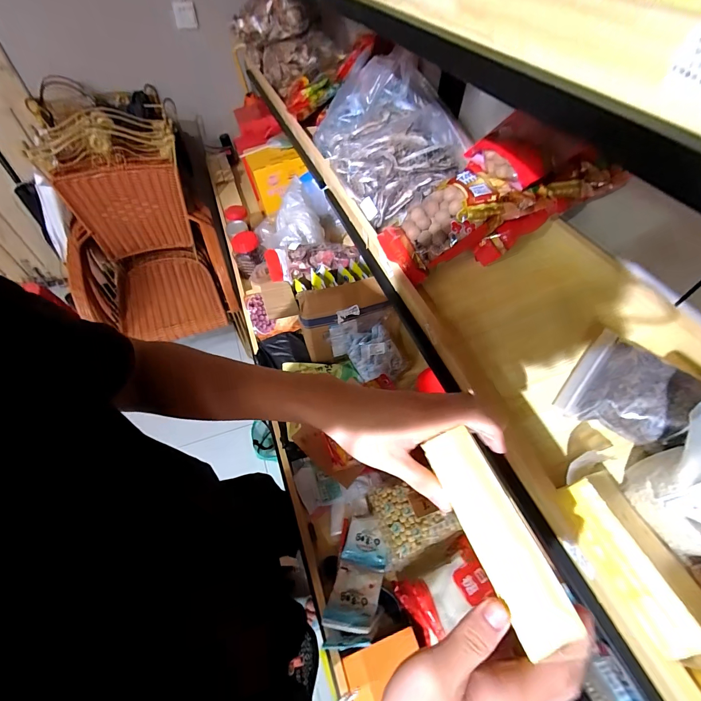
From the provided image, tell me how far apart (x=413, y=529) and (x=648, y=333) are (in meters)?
0.493

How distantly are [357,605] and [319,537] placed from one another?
0.504ft

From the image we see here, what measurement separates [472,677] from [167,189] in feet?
5.118

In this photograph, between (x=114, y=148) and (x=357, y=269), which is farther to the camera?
(x=114, y=148)

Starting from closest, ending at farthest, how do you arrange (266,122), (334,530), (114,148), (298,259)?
(334,530) < (298,259) < (114,148) < (266,122)

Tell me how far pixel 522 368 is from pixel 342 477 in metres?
0.473

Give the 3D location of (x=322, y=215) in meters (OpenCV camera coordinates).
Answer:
(-0.104, -0.497, 1.227)

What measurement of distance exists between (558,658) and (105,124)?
174.6cm

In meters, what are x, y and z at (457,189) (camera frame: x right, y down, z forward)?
(0.187, -0.280, 0.582)

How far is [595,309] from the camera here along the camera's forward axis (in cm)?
54.7

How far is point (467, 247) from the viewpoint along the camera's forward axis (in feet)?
1.960

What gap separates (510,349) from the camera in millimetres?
548

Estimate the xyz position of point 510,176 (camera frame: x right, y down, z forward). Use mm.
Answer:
(272, -297, 570)

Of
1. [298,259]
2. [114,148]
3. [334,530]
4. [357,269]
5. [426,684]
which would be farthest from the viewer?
[114,148]

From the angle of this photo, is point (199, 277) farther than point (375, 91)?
Yes

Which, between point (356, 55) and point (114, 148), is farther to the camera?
point (114, 148)

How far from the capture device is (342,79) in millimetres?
937

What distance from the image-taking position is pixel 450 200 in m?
0.594

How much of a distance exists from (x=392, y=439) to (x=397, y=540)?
1.378 feet

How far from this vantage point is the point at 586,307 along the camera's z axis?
55.2 centimetres

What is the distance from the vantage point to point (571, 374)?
1.616 feet

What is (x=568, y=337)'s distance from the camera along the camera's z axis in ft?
1.752

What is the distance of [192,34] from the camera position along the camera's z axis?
1598mm
